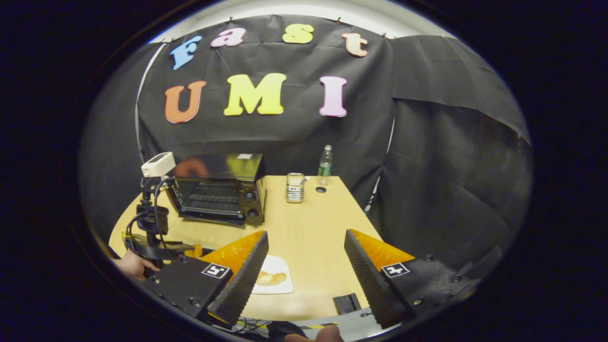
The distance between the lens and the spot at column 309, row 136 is 0.888 meters.
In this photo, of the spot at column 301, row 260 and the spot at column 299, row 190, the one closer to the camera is the spot at column 301, row 260.
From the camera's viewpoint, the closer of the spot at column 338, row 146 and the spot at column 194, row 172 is the spot at column 194, row 172.
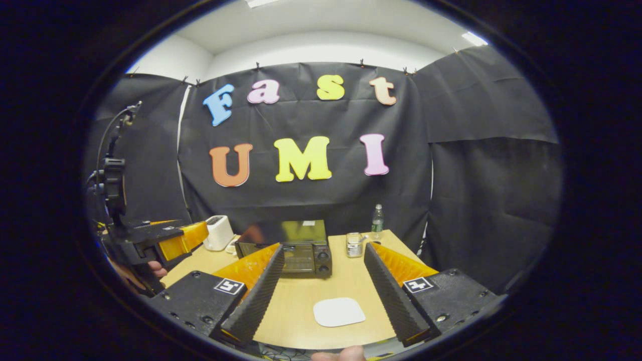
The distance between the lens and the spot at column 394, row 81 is 0.985 meters.
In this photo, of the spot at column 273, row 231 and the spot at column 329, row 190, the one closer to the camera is the spot at column 273, row 231.
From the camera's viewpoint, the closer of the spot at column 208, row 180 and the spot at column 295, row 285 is the spot at column 295, row 285.
